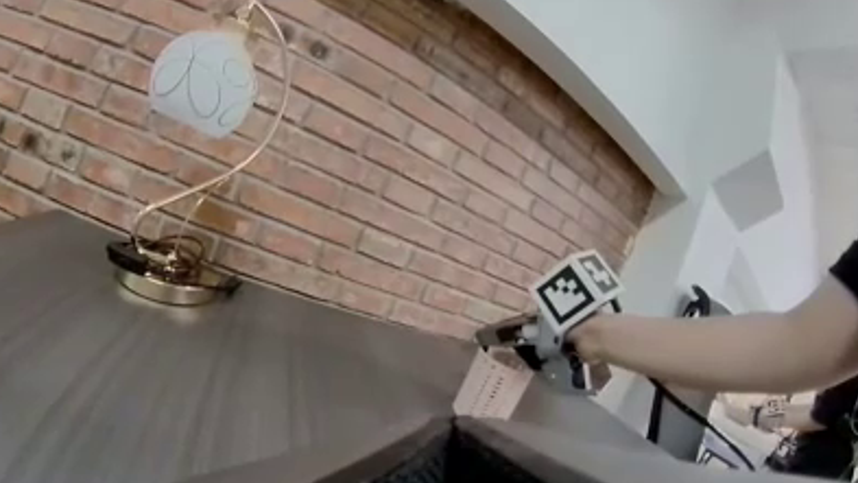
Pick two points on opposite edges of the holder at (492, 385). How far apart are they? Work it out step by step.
Physical size ≈ 8.4 cm
Edge pixels: (465, 375), (518, 402)
Apparent size = √((518 − 465)² + (402 − 375)²) = 59 px
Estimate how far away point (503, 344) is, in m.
0.417
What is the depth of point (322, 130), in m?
0.565
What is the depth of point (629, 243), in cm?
100.8
